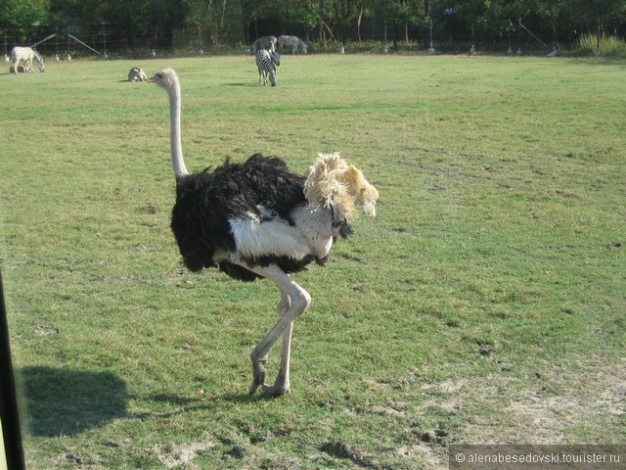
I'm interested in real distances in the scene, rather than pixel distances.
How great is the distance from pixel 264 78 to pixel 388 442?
16.5m

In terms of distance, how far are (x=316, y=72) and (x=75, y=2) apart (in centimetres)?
674

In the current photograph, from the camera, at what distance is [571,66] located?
72.2 ft

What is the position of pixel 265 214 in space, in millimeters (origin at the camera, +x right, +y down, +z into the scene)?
(-218, -92, 3883)

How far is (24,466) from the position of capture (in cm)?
216

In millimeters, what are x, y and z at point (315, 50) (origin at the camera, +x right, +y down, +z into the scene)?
(83, -6290, 28875)

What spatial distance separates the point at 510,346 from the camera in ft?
14.5

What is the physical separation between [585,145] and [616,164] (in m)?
0.97

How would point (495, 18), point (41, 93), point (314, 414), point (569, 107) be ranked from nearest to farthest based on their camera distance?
point (314, 414) → point (569, 107) → point (41, 93) → point (495, 18)

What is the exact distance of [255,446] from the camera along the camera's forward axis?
11.3 ft

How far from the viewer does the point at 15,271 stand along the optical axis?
18.2ft

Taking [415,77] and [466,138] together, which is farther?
[415,77]

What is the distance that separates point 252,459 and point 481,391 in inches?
46.9

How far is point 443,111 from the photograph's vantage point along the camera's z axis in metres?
12.9

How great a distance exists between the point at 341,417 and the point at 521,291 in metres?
2.00

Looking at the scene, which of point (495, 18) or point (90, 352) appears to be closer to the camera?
point (90, 352)

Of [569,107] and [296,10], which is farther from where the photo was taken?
[296,10]

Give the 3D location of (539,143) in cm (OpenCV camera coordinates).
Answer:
(270, -109, 1009)

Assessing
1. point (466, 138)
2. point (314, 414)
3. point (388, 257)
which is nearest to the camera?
point (314, 414)

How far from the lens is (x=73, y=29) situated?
1958cm

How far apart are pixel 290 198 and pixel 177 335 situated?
44.6 inches

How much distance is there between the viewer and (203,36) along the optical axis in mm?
22828

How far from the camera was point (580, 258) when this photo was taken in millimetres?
5906
